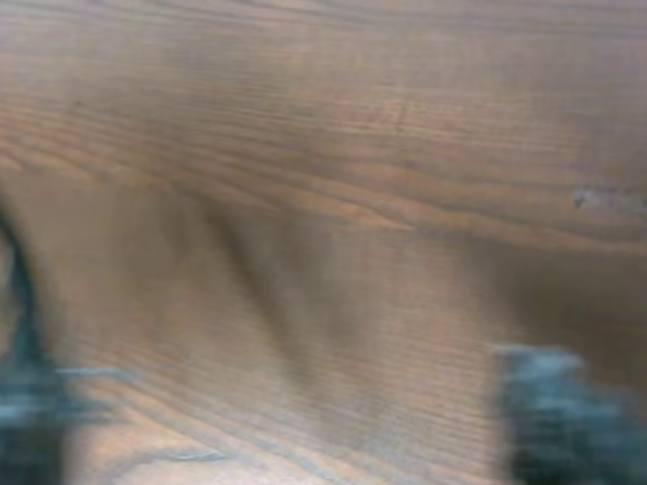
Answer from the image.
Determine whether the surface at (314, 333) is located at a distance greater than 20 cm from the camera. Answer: Yep.
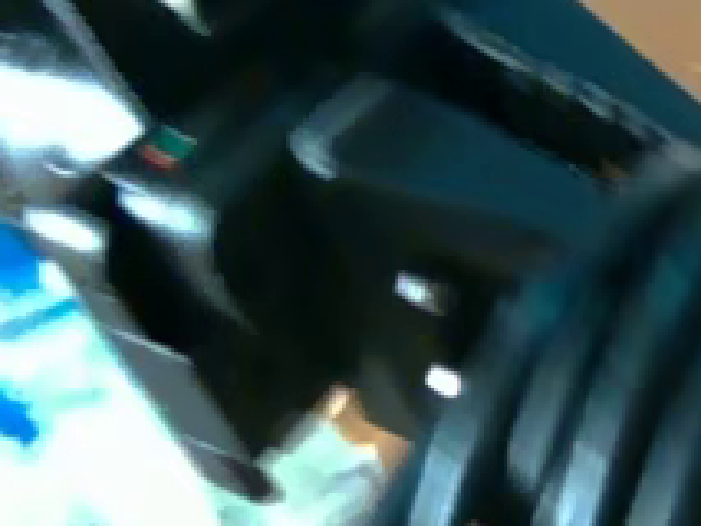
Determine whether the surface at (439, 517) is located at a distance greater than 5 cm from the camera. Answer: Yep.
